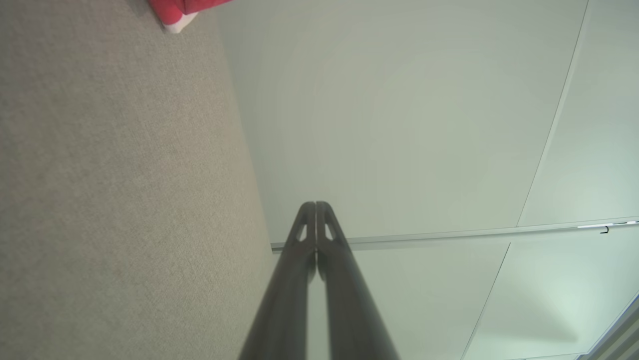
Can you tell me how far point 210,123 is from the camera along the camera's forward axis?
28.7 centimetres

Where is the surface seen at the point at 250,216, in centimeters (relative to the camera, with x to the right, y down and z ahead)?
(-11.5, 4.2, 40.8)

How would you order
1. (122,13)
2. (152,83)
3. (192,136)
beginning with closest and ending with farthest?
(122,13), (152,83), (192,136)

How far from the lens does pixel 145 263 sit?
0.579 feet

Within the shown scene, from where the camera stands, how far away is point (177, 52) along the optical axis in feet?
0.749

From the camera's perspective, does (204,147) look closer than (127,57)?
No

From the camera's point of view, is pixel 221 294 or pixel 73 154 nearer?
pixel 73 154

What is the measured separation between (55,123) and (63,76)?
0.089 feet

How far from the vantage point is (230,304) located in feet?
0.999

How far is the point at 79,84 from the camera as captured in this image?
132 mm

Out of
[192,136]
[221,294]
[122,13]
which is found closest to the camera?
[122,13]

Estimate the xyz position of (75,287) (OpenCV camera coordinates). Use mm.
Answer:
(-136, 53, 129)

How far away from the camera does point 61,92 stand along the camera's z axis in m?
0.123

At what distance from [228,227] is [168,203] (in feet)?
0.386

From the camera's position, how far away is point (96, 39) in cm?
14.3

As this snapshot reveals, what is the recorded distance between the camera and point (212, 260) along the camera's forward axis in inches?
10.54

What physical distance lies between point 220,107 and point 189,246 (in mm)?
190

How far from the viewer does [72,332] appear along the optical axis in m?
0.127

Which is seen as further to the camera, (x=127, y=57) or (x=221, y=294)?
(x=221, y=294)

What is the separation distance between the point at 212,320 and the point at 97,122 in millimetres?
217

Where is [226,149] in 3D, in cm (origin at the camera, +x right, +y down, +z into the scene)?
(-12.6, -5.7, 33.0)

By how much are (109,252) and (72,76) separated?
104 mm
